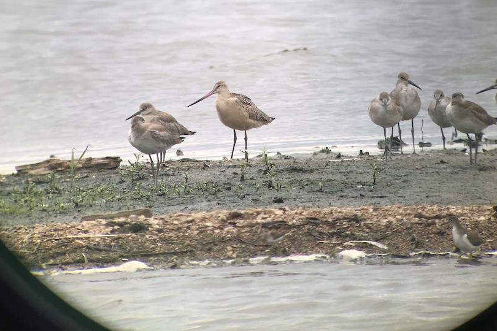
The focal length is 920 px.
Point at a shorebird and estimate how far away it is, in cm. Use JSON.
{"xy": [236, 112], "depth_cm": 387.9}
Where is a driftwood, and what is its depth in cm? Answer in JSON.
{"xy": [68, 164], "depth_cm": 387.1}
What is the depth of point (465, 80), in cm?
387.6
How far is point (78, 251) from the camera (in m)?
3.696
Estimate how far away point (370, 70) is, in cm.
393.8
